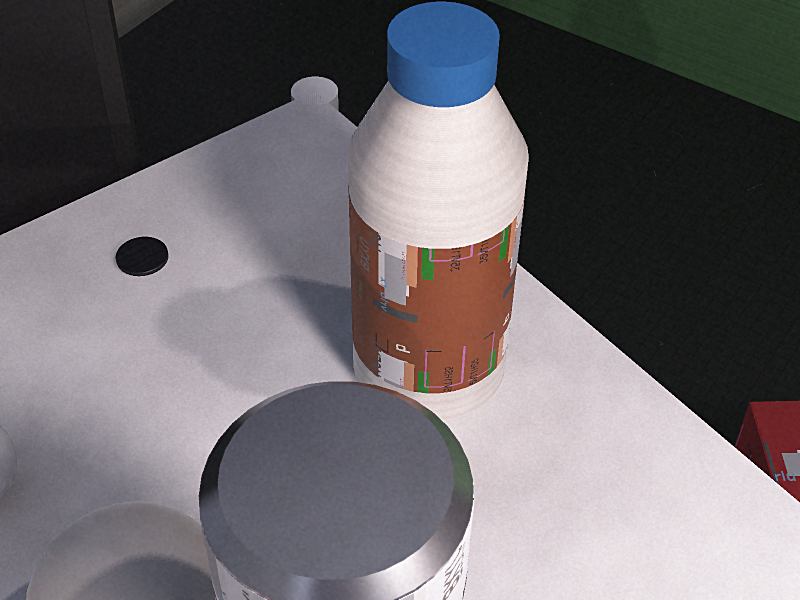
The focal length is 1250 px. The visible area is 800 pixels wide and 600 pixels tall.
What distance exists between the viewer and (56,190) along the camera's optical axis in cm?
54.8

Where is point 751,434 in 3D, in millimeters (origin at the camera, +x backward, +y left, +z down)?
(-636, -179, 68)

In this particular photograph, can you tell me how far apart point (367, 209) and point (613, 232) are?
24.24 inches

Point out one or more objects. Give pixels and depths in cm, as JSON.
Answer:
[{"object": "bottle", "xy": [436, 214], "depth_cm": 34.7}]

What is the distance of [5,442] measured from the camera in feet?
1.246

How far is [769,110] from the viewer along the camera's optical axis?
105.2 centimetres

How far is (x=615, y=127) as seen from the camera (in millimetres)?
1035

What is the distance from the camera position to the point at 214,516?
9.21 inches

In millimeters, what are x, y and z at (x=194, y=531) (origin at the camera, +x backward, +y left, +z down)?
(-330, 54, 61)

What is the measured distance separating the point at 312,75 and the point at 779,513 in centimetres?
75.9

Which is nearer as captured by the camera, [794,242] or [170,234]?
[170,234]

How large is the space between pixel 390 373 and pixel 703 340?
0.520m

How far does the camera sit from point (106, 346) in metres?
0.436

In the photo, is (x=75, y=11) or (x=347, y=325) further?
(x=75, y=11)

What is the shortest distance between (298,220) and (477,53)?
16.7cm

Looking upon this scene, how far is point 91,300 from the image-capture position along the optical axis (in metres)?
0.451

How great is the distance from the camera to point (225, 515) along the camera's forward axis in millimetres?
232

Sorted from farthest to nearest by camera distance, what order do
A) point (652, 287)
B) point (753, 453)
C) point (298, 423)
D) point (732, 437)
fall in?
point (652, 287) > point (732, 437) > point (753, 453) > point (298, 423)
